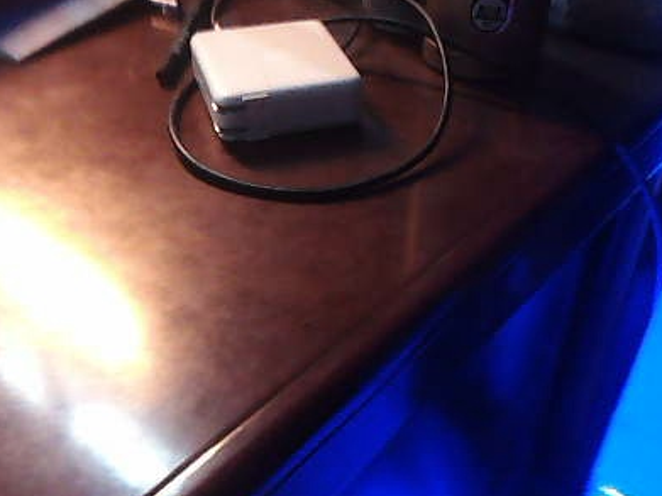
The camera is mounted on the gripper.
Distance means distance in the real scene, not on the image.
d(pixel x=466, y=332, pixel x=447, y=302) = 2.8 centimeters
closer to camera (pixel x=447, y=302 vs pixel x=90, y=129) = pixel x=447, y=302
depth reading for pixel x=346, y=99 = 40.9 centimeters
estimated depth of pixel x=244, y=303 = 30.7 centimeters
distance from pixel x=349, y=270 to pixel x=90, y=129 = 18.1 centimeters
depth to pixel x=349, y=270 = 32.4 centimeters
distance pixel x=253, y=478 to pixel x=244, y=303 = 7.9 centimeters
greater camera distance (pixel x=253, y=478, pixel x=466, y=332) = pixel x=466, y=332
